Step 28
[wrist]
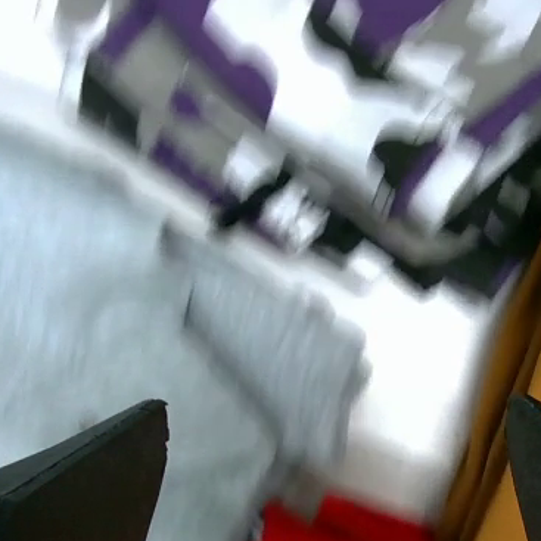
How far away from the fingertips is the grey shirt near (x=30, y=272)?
182 millimetres
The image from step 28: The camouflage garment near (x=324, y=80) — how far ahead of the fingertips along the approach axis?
154 millimetres
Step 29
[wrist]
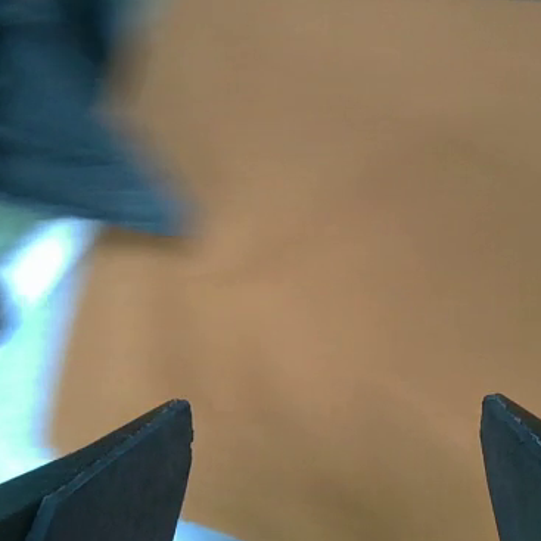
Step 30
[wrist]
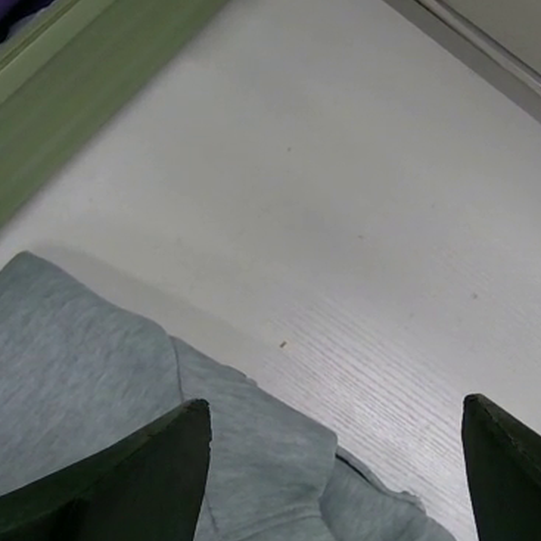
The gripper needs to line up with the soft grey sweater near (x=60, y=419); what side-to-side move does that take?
141 millimetres left
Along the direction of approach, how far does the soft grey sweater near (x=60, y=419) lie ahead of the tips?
71 millimetres
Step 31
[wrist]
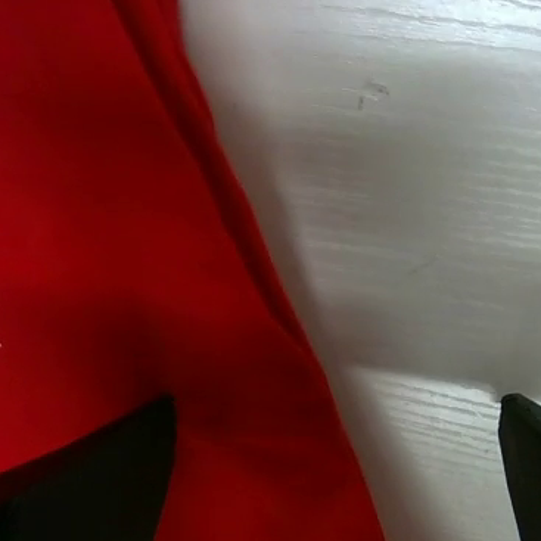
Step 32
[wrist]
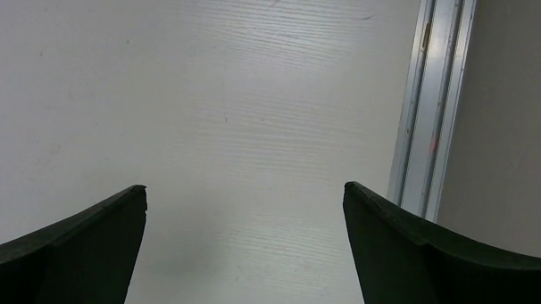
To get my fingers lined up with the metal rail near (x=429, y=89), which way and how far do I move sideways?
186 millimetres right
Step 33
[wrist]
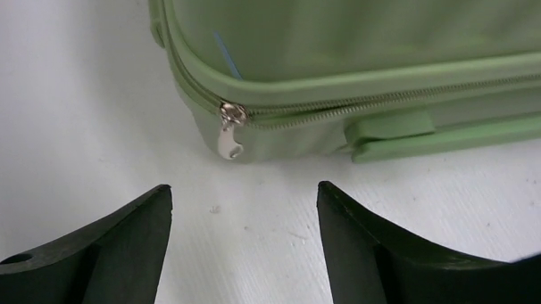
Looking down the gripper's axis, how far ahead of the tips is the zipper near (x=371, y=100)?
36 millimetres
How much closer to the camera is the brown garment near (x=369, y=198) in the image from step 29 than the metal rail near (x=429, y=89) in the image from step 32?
81 millimetres
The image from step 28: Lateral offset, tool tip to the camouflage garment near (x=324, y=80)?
7 millimetres left
